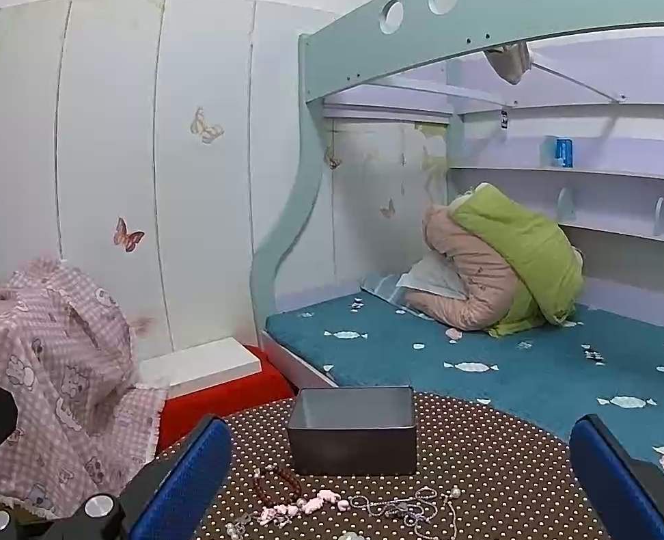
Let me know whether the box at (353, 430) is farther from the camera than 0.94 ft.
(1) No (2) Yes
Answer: (2)
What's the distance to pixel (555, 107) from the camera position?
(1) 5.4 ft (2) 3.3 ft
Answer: (1)
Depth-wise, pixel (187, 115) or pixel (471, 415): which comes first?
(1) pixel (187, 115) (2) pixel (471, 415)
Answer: (2)
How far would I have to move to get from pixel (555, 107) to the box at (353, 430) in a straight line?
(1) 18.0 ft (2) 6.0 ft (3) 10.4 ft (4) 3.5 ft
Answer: (2)
